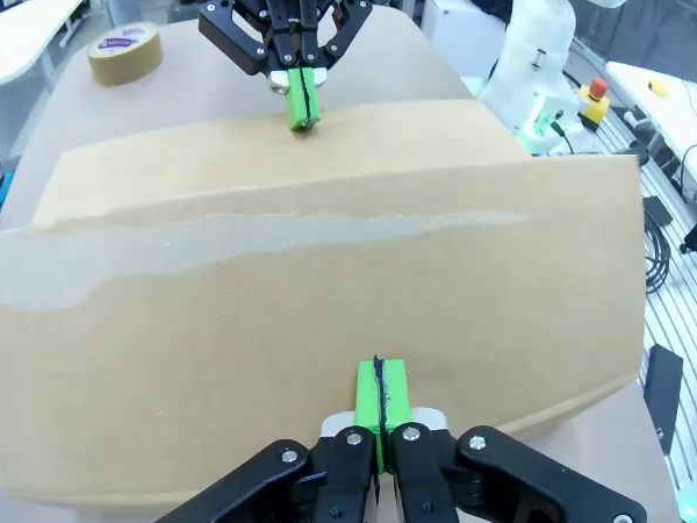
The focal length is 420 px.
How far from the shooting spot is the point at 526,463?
110 millimetres

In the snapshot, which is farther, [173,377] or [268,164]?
[268,164]

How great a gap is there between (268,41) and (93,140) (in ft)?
0.98

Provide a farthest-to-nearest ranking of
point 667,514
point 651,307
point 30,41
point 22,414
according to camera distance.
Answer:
point 30,41
point 651,307
point 667,514
point 22,414

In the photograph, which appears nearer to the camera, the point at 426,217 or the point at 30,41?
the point at 426,217

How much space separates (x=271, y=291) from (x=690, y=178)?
3.143 feet

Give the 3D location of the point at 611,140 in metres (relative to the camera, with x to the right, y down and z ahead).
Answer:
(0.554, -0.256, 0.743)

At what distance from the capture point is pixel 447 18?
1628mm

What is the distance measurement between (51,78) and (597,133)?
1.31 m

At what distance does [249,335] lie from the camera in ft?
0.63

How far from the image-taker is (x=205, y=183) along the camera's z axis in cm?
24.0

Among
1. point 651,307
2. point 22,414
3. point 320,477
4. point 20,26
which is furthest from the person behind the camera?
point 20,26

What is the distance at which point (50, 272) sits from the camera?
18.2cm

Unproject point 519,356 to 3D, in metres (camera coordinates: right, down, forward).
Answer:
(0.094, 0.052, 0.215)

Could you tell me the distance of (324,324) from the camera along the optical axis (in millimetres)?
198

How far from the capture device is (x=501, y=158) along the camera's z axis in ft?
0.89

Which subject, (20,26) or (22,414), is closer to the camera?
(22,414)

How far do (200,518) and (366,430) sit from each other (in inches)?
2.60

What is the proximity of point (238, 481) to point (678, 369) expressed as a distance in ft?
1.97

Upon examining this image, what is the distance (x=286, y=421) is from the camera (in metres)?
0.19

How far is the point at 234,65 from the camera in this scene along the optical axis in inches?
20.45

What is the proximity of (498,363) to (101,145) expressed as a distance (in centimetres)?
30.1

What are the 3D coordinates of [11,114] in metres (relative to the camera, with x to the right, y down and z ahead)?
(-2.081, -0.915, 1.887)
